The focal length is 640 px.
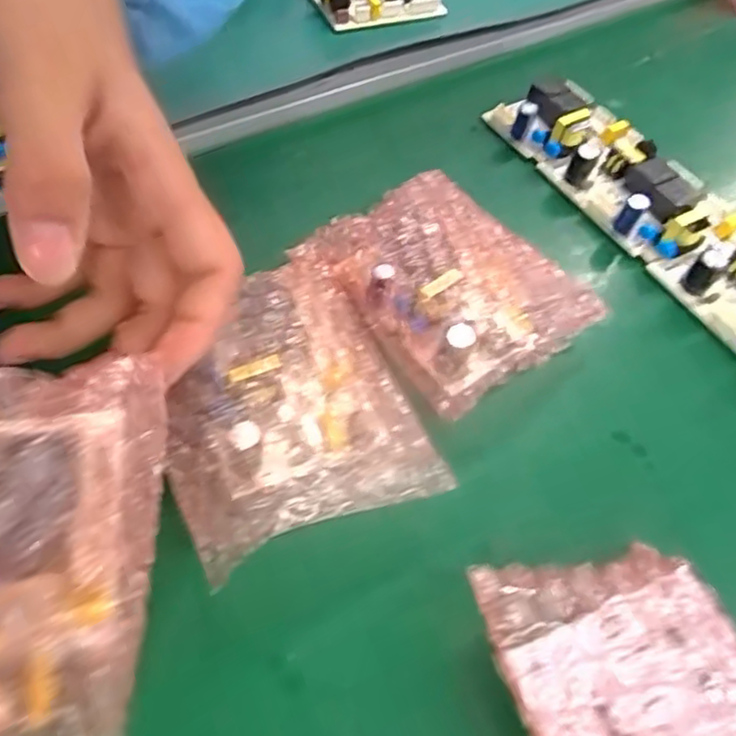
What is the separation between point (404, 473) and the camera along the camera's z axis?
227 mm

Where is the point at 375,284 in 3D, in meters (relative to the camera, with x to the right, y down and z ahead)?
(0.002, -0.037, 0.272)

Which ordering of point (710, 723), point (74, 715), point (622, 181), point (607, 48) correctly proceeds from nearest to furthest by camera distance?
1. point (74, 715)
2. point (710, 723)
3. point (622, 181)
4. point (607, 48)

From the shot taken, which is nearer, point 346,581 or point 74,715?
point 74,715

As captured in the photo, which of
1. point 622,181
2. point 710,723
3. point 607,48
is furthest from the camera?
point 607,48

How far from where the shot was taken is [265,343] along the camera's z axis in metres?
0.24

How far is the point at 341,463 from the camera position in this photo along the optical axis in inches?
8.56

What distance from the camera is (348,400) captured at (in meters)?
0.24

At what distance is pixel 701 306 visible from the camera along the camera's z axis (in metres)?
0.32

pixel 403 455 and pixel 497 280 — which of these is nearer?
pixel 403 455

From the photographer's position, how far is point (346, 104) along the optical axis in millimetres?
392

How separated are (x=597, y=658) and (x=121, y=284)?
188 mm

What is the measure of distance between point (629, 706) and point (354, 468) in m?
0.10

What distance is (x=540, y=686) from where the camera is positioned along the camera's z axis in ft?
0.67

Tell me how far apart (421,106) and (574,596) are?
0.29 metres

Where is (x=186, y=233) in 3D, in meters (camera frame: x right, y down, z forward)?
(-0.060, -0.044, 0.200)

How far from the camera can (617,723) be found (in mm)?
204

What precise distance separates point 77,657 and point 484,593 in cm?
11.5

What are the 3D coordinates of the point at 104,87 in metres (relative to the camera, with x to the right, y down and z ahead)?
(-0.078, -0.082, 0.170)

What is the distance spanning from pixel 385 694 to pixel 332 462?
71 mm

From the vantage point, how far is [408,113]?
0.39 m

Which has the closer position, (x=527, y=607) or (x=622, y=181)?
(x=527, y=607)

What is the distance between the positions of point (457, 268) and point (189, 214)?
0.12 m
